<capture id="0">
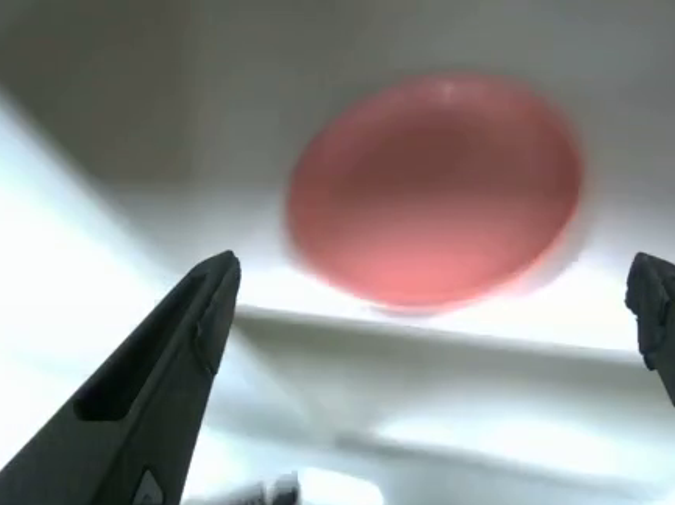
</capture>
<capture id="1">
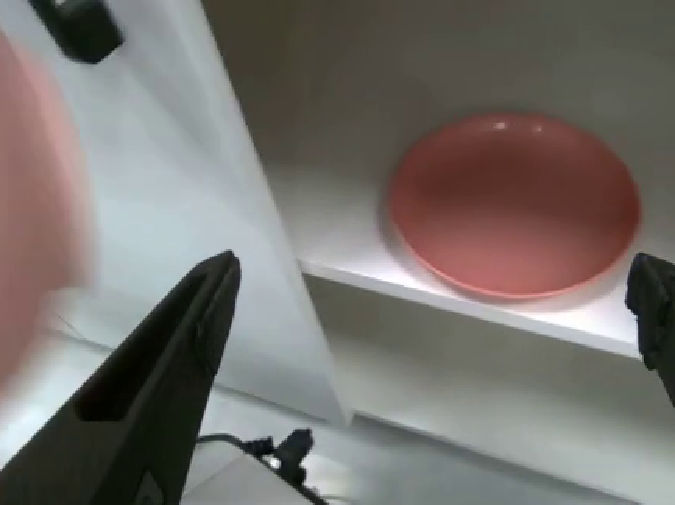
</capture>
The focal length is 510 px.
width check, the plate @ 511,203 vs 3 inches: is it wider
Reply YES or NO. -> YES.
